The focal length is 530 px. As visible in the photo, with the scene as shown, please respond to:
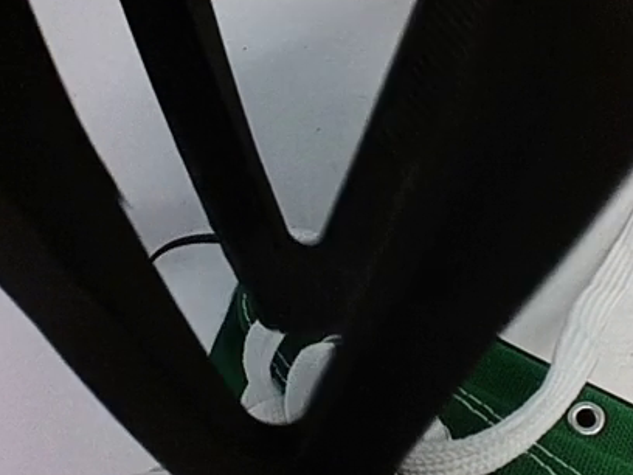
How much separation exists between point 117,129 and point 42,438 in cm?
17.7

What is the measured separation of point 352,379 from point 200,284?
0.595 feet

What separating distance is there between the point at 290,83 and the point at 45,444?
0.22 metres

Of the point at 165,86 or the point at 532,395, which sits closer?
the point at 165,86

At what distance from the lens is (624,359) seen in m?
0.13

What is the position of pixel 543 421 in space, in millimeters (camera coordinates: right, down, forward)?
(45, 38, 96)

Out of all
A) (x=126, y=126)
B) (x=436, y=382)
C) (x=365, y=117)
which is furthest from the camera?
(x=126, y=126)

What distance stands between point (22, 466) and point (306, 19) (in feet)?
0.93

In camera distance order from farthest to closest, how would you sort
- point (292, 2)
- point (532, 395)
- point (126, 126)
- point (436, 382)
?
1. point (126, 126)
2. point (292, 2)
3. point (532, 395)
4. point (436, 382)

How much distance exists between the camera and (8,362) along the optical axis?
281 mm

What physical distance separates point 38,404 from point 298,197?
0.19 m

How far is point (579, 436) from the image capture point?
0.09m

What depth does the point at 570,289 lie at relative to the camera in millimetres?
145

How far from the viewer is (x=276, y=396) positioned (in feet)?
0.41

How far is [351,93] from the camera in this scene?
8.16 inches

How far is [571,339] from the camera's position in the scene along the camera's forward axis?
13.7cm

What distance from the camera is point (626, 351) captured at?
13.2cm

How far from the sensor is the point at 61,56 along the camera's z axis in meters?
0.36

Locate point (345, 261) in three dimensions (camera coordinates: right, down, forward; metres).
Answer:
(0.005, 0.004, 0.089)

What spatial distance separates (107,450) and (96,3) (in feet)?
1.04

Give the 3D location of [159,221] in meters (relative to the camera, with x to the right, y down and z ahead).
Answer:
(-0.074, -0.007, 0.243)

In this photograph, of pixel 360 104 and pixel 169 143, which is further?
pixel 169 143

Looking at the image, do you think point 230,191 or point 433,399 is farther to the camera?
point 230,191
